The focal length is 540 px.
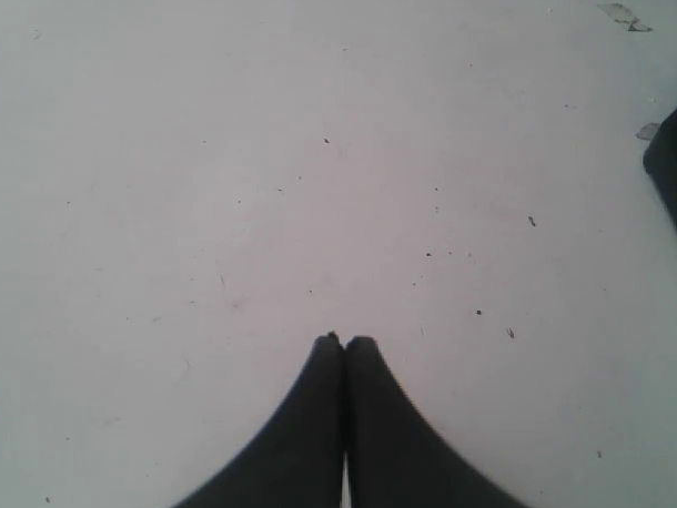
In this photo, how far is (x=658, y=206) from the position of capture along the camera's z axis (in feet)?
1.062

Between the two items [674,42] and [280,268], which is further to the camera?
[674,42]

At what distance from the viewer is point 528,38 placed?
436mm

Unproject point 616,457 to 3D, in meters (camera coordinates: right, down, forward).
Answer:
(0.115, 0.084, 0.232)

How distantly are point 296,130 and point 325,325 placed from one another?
0.504ft

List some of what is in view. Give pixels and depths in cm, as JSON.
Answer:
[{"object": "white table", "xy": [317, 155], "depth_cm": 34.6}]

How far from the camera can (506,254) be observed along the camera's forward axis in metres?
0.296

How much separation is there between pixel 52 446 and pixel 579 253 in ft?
0.880

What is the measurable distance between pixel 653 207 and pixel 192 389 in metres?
0.275

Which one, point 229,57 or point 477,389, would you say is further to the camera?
point 229,57

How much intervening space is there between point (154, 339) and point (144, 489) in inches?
2.56

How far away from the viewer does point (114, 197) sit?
319 millimetres

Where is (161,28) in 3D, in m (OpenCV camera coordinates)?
(-0.142, -0.182, 0.435)

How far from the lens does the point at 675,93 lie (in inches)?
15.61

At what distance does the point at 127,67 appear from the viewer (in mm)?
402

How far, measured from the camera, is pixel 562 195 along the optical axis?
1.075 feet

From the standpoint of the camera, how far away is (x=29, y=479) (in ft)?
0.725

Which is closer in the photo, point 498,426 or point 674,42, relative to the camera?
point 498,426
